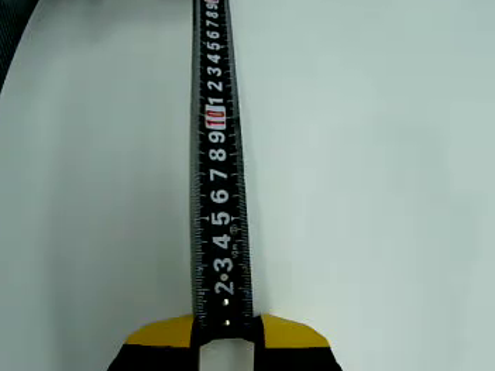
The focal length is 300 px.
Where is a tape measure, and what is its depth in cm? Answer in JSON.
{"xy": [222, 274], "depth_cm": 11.0}
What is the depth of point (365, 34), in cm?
17.1
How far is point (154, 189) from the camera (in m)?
0.148
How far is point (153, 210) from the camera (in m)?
0.144
